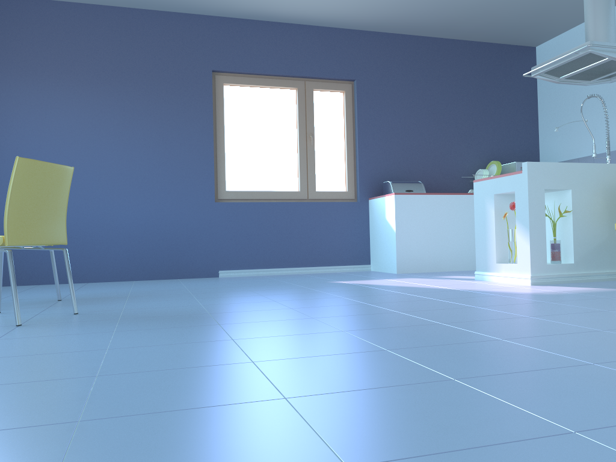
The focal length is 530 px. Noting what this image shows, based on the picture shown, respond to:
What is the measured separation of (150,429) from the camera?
921mm

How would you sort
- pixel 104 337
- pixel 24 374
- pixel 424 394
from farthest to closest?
pixel 104 337 > pixel 24 374 > pixel 424 394

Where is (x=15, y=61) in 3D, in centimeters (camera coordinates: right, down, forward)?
(-252, -147, 460)

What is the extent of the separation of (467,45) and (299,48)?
1.94 metres

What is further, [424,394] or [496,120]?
[496,120]

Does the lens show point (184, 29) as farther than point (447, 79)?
No

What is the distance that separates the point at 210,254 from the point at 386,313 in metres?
3.03

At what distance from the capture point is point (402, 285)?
3670 mm

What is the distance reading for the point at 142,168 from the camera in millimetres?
4879

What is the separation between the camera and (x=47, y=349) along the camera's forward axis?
1673mm

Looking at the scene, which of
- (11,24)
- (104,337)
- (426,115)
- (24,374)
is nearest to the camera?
(24,374)

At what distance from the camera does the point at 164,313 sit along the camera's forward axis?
249 centimetres

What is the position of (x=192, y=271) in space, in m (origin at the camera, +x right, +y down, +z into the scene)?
(-1.08, 0.38, 4.98)

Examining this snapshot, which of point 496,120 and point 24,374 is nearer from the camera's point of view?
point 24,374

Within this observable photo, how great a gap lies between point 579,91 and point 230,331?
5.12 m

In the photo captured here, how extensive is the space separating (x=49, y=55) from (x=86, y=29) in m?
0.40

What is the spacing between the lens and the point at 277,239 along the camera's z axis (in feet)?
17.1

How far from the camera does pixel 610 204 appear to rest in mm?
3643

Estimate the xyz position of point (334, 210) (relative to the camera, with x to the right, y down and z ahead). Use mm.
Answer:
(271, -204, 5403)

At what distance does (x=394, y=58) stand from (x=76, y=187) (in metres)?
3.42

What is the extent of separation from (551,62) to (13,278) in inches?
149

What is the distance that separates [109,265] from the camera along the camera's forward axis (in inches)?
188

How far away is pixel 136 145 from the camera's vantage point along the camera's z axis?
487 centimetres
